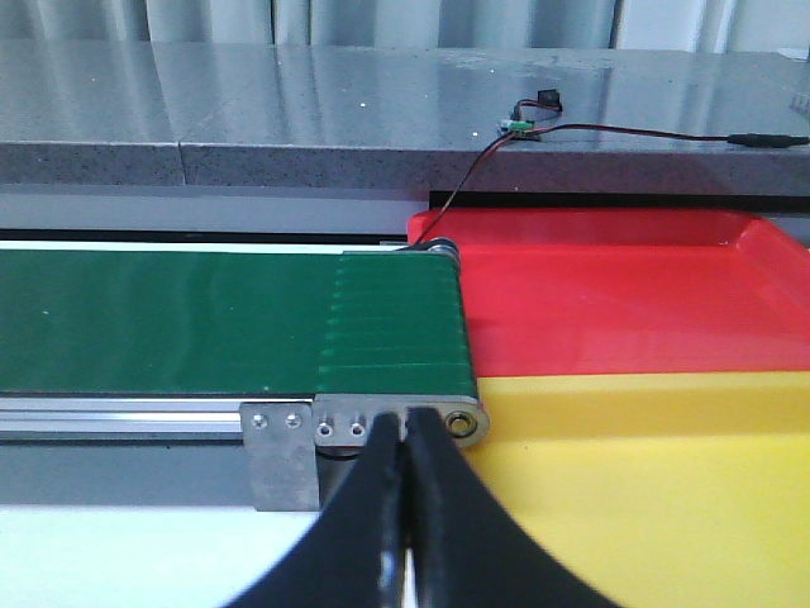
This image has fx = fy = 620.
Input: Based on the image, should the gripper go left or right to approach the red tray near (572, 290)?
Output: right
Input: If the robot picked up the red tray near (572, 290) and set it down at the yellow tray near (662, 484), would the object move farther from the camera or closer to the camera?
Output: closer
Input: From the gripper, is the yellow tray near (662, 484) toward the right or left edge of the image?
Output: right
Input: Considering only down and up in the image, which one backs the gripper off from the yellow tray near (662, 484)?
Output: up
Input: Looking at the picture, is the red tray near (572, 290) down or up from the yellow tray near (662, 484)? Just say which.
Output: up
